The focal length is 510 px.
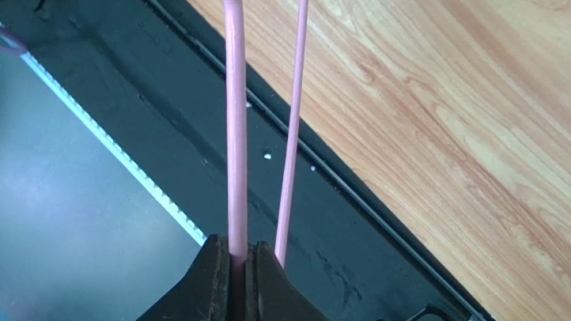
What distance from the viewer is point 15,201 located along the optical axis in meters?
0.526

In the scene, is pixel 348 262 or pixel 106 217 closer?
pixel 348 262

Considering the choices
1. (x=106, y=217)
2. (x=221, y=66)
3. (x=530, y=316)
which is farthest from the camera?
(x=106, y=217)

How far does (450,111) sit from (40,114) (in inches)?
14.72

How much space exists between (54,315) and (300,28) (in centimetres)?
42.1

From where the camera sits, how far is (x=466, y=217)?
0.364m

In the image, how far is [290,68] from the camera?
1.263 feet

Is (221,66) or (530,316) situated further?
(221,66)

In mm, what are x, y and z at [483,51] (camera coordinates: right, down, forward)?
(124, -69, 337)

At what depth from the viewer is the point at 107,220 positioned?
48.4cm

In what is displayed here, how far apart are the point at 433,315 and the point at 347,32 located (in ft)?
0.712

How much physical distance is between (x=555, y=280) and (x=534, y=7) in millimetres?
178

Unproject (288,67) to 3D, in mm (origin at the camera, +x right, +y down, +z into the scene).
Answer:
(1, -69, 385)

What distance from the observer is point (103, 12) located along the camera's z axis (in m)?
0.431

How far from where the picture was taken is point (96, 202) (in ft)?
1.583

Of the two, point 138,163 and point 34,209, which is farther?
point 34,209

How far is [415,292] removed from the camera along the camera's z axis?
1.274 feet

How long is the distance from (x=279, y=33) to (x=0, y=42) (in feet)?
0.961

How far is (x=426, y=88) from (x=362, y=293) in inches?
6.49

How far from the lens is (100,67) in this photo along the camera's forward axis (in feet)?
1.449

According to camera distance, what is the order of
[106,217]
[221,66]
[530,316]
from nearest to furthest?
[530,316] < [221,66] < [106,217]

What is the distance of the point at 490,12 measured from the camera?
0.330 meters

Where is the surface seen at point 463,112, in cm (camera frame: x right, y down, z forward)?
(11.7, -3.1, 35.0)
